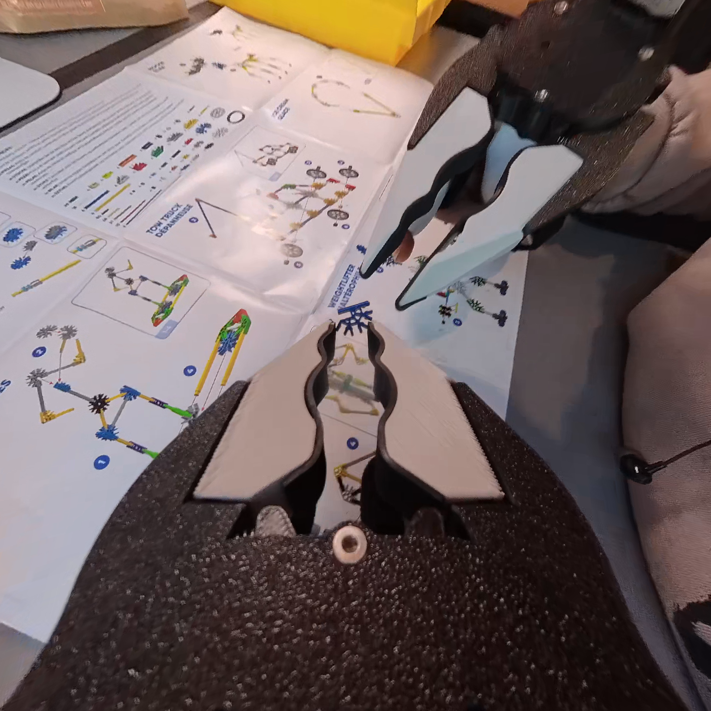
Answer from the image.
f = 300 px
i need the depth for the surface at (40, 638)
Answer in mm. 120
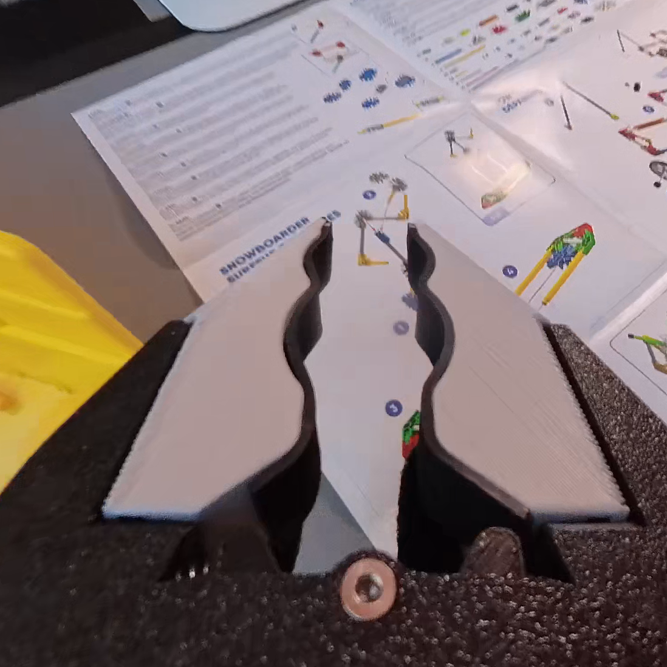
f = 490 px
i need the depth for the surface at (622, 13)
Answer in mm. 297
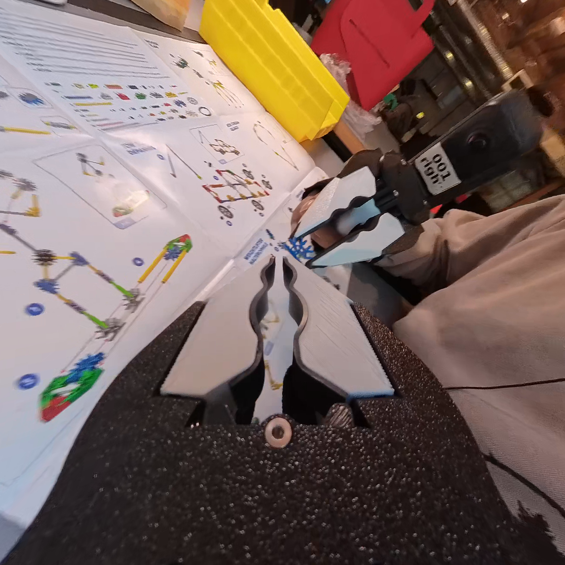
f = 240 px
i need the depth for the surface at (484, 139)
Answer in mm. 173
